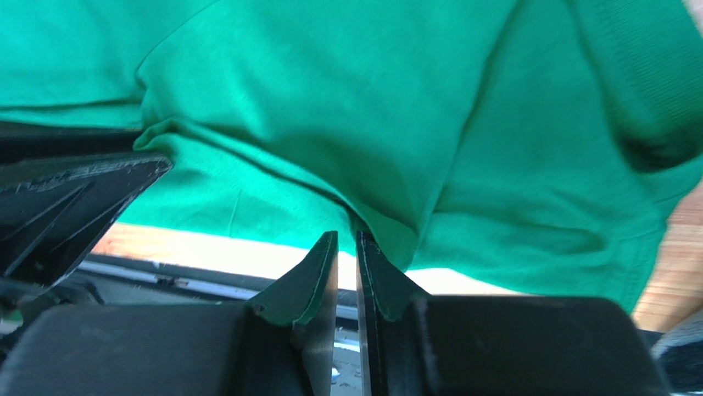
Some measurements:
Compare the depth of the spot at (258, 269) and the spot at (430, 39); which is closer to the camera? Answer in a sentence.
Of the spot at (258, 269) and the spot at (430, 39), the shallower in depth is the spot at (430, 39).
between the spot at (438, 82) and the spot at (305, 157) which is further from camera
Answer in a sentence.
Seen from the camera, of the spot at (438, 82) and the spot at (305, 157) the further one is the spot at (305, 157).
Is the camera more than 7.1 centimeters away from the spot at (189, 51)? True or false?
true
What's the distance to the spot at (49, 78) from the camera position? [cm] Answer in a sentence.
The range from the camera to the spot at (49, 78) is 21.7 centimeters.
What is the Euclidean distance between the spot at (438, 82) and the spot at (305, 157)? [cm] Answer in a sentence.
distance from the spot at (438, 82) to the spot at (305, 157) is roughly 6.6 centimeters
